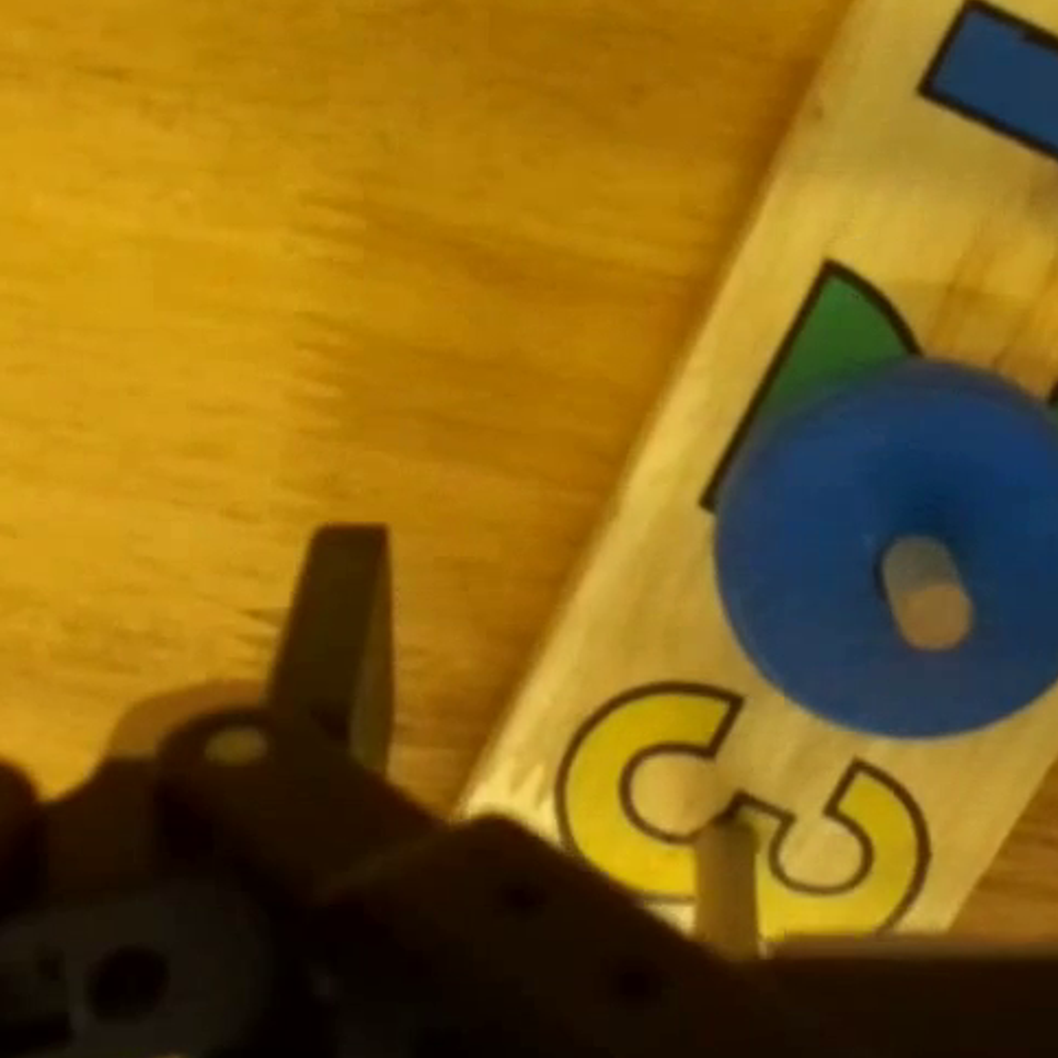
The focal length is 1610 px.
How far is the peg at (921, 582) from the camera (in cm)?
15.3
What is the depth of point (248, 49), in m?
0.17
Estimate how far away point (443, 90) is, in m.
0.17
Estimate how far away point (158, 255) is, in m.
0.17
